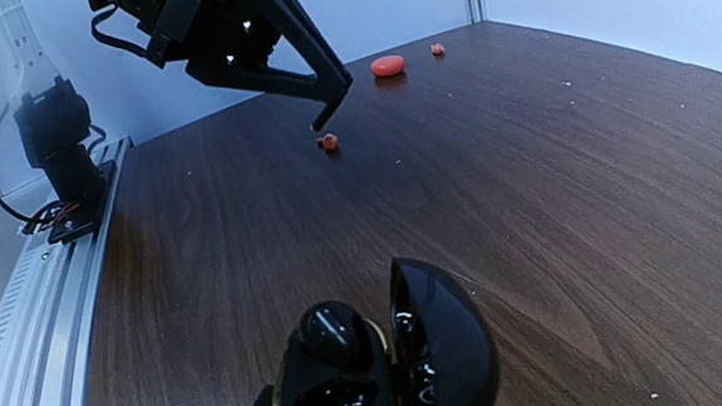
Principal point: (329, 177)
Query: so where's the glossy black lid relative to the camera? x, y, z please, in meters, axes x forward, y left, z up.
Result: (0.075, -0.021, -0.030)
Query: Write the position of the black earbud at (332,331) relative to the camera as x, y, z, in meters, using the axes x forward, y left, z up.
Result: (0.082, -0.001, -0.031)
